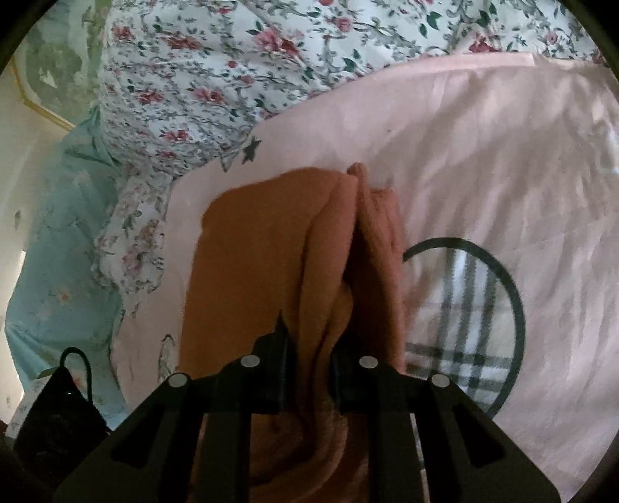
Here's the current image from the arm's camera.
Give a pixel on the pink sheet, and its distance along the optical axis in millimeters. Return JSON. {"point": [483, 174], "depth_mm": 105}
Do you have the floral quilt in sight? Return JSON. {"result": true}
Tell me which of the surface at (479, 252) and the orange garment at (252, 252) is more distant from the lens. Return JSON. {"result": "orange garment at (252, 252)"}
